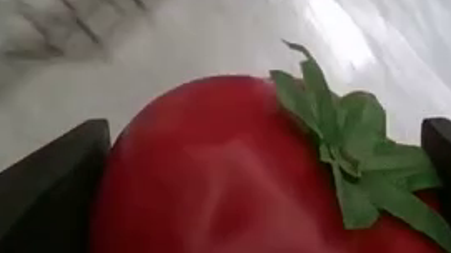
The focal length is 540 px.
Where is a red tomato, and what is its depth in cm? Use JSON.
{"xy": [277, 225], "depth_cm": 7.7}
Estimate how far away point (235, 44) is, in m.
0.26
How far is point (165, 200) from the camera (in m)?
0.08
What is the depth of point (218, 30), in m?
0.27
